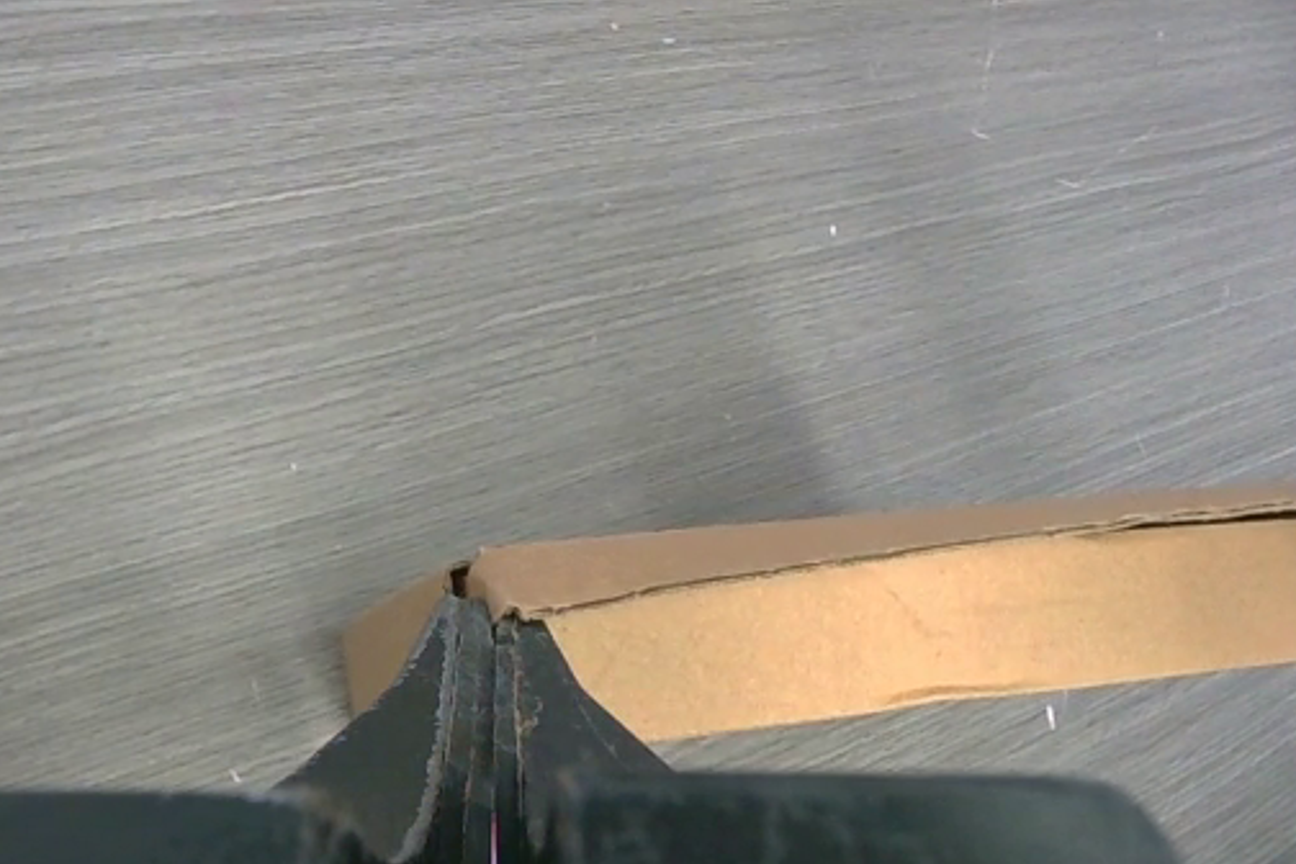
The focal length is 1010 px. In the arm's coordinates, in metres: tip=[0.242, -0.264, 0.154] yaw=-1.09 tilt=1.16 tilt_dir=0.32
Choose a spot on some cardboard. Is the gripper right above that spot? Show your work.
Cardboard: at (834, 618)
Spot straight below the gripper: (321, 698)
Error right in the picture: about 0.062 m
Error up in the picture: about 0.005 m
Picture right, in the arm's axes = (cos(yaw), sin(yaw)) = (cos(-1.09), sin(-1.09)) = (0.462, -0.887)
Picture up, in the arm's axes = (-sin(yaw), cos(yaw)) = (0.887, 0.462)
Move = error right * picture right + error up * picture up = 0.062 * (0.462, -0.887) + 0.005 * (0.887, 0.462) = (0.033, -0.053) m
Goal = tip + move = (0.242, -0.264) + (0.033, -0.053) = (0.275, -0.317) m
Distance to move = sqrt(0.033^2 + (-0.053)^2) = 0.062 m
Lined up (within 0.02 m)? 0.062 >= 0.02, so no
